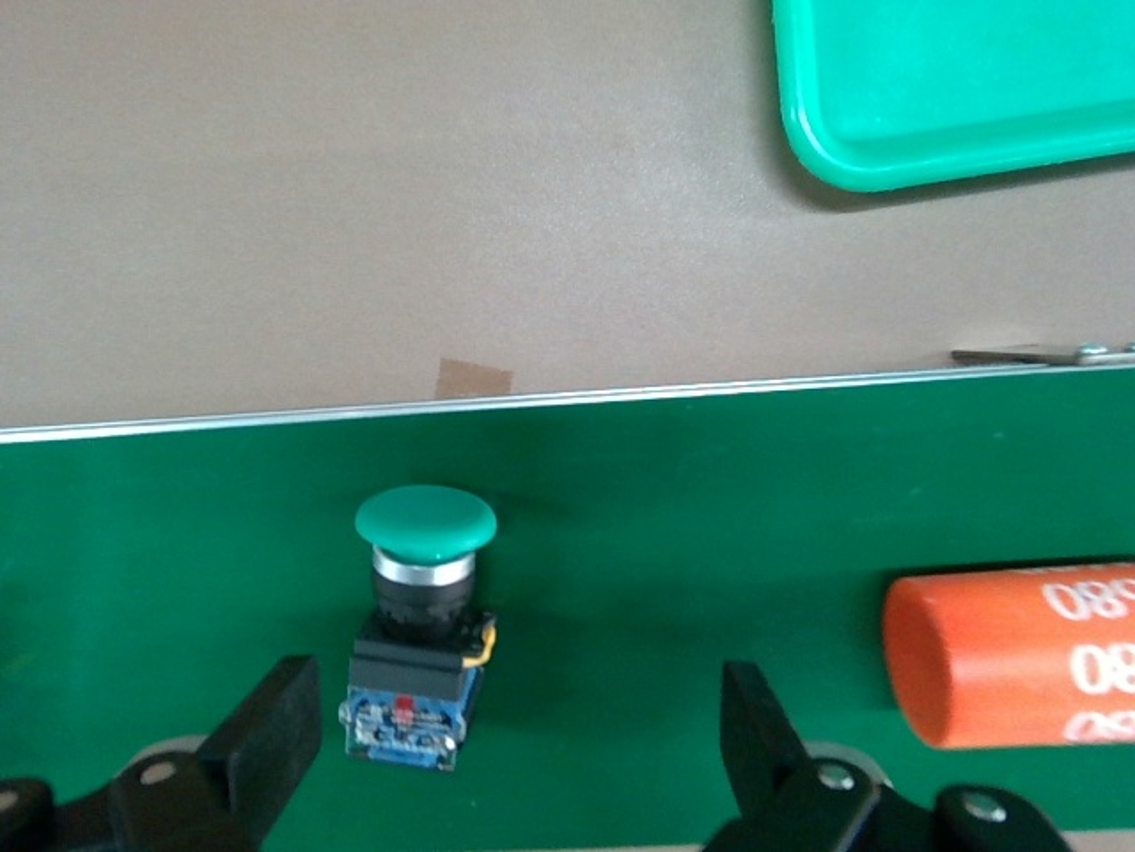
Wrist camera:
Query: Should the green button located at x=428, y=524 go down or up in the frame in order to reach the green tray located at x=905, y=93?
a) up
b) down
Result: a) up
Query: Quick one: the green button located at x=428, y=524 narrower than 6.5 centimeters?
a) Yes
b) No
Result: a) Yes
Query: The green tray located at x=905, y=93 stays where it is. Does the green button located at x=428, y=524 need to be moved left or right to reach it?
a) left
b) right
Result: b) right
